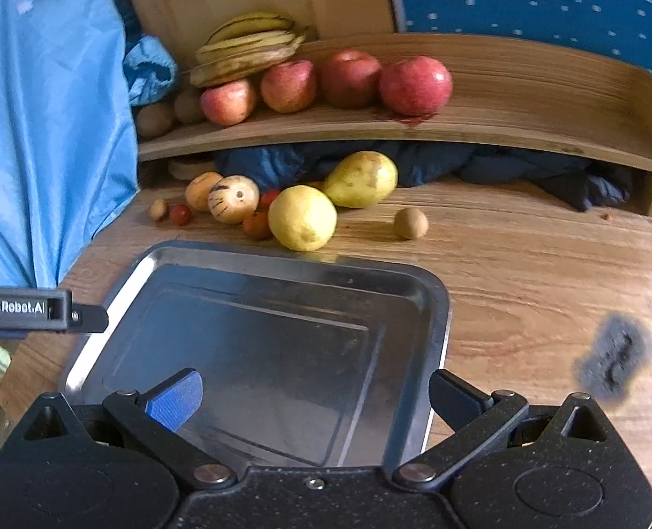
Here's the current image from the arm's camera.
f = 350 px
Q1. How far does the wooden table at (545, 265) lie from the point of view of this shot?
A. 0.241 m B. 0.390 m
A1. A.

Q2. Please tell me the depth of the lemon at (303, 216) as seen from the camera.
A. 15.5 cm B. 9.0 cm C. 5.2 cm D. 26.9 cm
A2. D.

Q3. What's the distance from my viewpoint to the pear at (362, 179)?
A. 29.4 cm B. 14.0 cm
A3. A.

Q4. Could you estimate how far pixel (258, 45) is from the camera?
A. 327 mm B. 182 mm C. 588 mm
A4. A.

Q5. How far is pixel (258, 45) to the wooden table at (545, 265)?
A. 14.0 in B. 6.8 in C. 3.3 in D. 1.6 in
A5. A.

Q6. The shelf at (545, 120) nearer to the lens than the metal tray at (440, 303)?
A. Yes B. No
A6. B.

